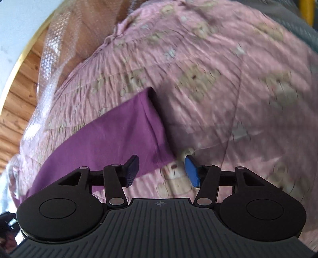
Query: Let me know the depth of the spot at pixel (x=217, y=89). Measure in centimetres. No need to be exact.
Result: ~17 cm
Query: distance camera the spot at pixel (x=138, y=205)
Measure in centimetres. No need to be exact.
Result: ~6 cm
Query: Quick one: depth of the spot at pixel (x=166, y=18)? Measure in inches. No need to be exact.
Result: ~12 in
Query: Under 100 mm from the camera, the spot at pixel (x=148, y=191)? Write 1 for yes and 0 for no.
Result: 0
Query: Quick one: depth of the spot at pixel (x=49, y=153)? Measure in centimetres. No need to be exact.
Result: ~34 cm
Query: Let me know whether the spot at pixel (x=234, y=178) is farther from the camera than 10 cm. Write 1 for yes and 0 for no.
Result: 0
